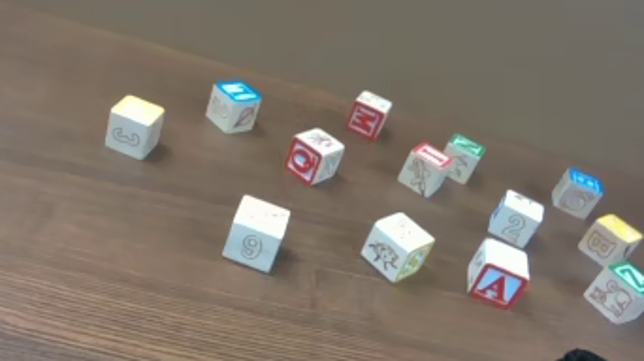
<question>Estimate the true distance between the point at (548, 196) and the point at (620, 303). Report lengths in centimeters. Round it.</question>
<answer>About 16 centimeters.</answer>
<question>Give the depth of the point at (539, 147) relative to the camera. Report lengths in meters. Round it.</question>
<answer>The point at (539, 147) sits about 0.69 meters away.</answer>
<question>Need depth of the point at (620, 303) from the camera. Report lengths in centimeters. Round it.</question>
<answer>About 45 centimeters from the camera.</answer>
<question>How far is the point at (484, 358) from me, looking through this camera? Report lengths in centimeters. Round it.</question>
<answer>Approximately 37 centimeters.</answer>
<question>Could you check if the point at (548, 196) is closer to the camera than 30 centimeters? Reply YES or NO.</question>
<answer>NO</answer>
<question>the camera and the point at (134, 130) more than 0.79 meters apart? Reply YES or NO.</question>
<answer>NO</answer>
